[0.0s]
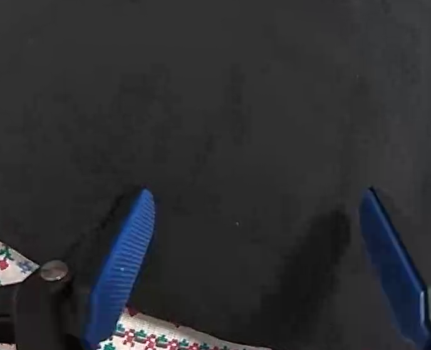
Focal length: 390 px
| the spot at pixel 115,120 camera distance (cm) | 13.6 |
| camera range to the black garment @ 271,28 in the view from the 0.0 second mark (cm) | 15.7 |
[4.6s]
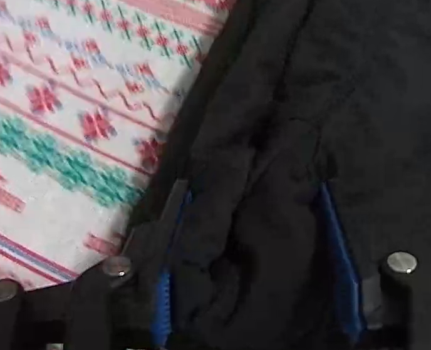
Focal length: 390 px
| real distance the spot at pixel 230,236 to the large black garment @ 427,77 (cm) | 11.3 |
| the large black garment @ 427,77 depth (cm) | 14.8 |
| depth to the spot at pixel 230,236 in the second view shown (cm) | 11.5 |
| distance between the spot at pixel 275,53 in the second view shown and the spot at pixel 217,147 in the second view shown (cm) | 4.7 |
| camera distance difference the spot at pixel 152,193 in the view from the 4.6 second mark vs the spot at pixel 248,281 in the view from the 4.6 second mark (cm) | 3.0 |
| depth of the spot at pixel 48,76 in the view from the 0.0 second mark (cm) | 13.3 |
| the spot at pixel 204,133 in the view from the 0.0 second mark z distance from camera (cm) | 14.3 |
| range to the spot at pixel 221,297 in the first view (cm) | 13.4 |
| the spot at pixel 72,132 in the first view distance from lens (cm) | 13.2 |
